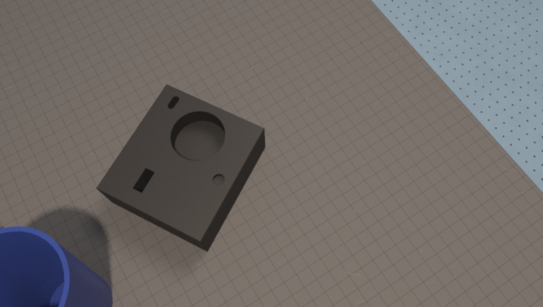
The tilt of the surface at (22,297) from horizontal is 84°.
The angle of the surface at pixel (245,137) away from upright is 90°.
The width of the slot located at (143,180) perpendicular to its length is 9 millimetres.
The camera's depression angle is 68°.
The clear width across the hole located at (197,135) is 45 millimetres.
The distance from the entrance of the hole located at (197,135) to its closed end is 18 millimetres.
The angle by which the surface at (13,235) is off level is 84°.
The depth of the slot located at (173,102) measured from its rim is 11 millimetres.
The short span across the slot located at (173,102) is 6 millimetres.
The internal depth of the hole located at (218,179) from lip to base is 4 millimetres.
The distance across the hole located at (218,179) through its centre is 9 millimetres.
